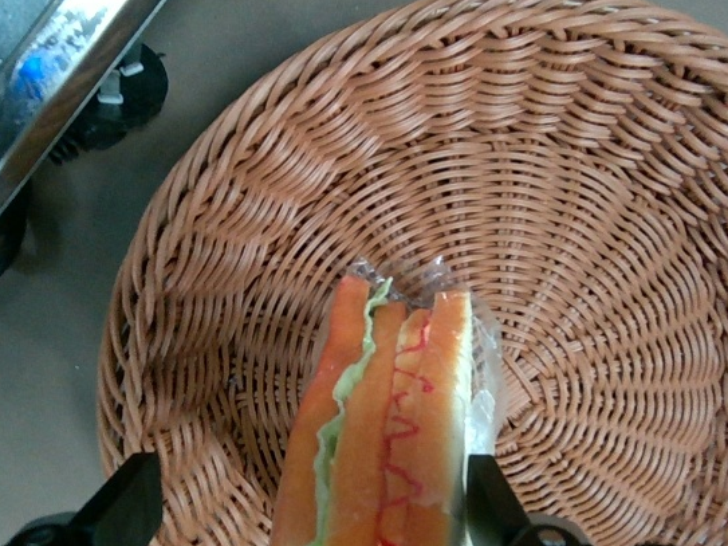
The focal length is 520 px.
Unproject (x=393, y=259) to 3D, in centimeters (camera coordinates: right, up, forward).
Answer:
(1.2, 0.5, 21.5)

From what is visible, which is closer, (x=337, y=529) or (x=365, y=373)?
(x=337, y=529)

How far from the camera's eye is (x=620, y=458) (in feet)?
0.735

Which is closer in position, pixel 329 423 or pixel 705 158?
pixel 329 423

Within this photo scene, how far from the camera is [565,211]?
21.7 centimetres

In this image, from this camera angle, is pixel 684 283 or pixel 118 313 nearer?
pixel 118 313

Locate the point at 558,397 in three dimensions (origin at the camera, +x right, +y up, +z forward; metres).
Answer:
(0.083, -0.054, 0.221)

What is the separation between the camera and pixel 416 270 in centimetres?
21.6

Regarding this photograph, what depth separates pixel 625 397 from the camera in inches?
8.64

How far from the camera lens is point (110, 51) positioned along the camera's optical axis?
14.7cm

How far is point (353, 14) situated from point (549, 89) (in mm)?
87

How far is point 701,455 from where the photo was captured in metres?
0.231

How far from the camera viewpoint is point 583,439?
0.222m

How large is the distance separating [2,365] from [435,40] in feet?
0.726

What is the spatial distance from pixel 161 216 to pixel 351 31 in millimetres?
86

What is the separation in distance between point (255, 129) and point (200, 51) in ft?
0.252

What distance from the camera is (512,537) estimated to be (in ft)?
0.358
